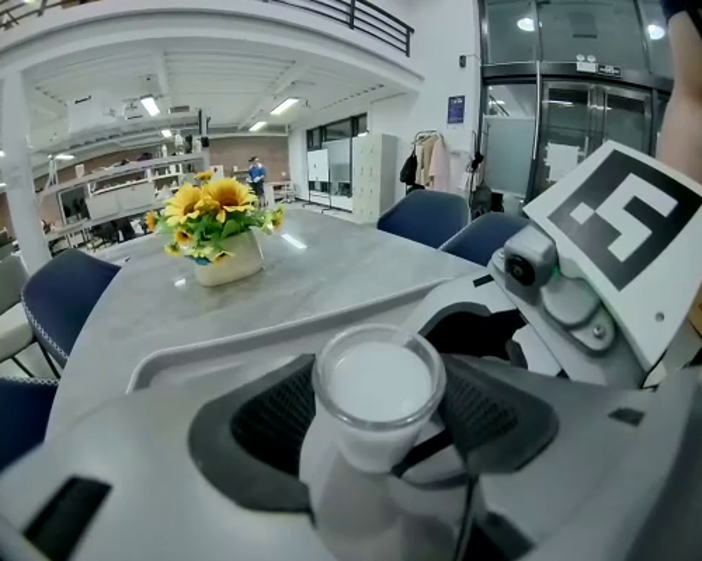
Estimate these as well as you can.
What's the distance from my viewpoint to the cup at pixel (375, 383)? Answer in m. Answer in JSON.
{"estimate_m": 0.09}
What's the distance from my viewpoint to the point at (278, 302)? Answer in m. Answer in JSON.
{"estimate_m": 0.30}
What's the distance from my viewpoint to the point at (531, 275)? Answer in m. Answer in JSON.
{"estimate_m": 0.08}
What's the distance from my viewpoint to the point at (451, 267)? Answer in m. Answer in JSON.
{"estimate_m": 0.38}
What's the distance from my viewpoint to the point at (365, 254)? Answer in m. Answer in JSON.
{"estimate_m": 0.45}
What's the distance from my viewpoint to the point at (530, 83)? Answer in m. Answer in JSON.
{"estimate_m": 1.65}
